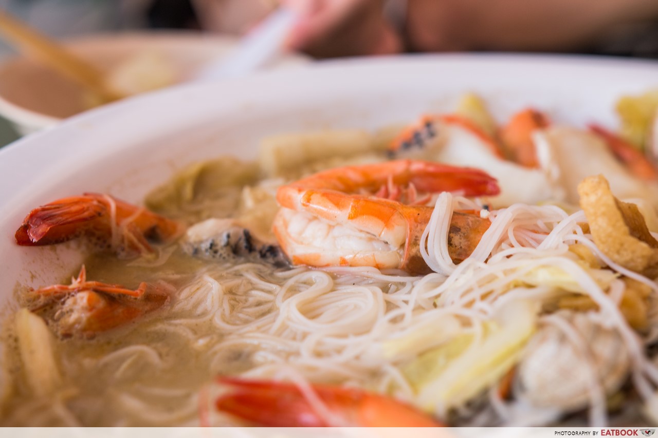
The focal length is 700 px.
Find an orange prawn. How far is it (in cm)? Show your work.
Location: (305, 413)
Edge pixels: (220, 397), (441, 425)
Apparent span = √((441 - 220)² + (425 - 397)²) = 223 px
Actual span ≈ 4.7 cm
Depth = focal length · actual span / apparent span = 700 · 4.7 / 223 = 14.8 cm
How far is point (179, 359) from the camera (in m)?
0.173
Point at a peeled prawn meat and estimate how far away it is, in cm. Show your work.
Location: (376, 215)
Edge pixels: (274, 227), (497, 193)
Apparent span = √((497 - 274)² + (227 - 193)²) = 226 px
Actual span ≈ 6.1 cm
Depth = focal length · actual span / apparent span = 700 · 6.1 / 226 = 18.9 cm
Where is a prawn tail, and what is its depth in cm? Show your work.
Location: (59, 221)
Edge pixels: (14, 236), (104, 204)
Apparent span = √((104 - 14)² + (236 - 204)²) = 96 px
Actual span ≈ 2.5 cm
Depth = focal length · actual span / apparent span = 700 · 2.5 / 96 = 18.2 cm
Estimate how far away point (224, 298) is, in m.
0.192
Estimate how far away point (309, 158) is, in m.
0.252
